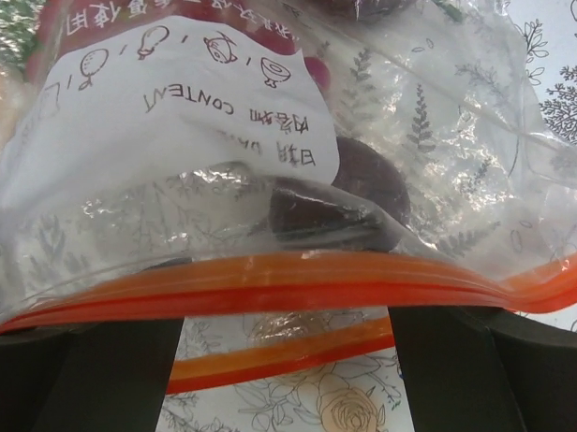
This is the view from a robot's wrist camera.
[request] farther from camera: the spot at (103, 392) or the spot at (43, 33)?
[reply] spot at (43, 33)
[request] Not the pixel distance, the real one: how far is the spot at (469, 129) from the spot at (103, 392)? Give it in cm.
[reply] 16.1
[request] Assess if the spot at (469, 129) is at a larger distance from the camera than the spot at (140, 359).
[reply] Yes
[request] Need depth of the spot at (517, 99) from the camera. Give it in cm.
[reply] 15.4
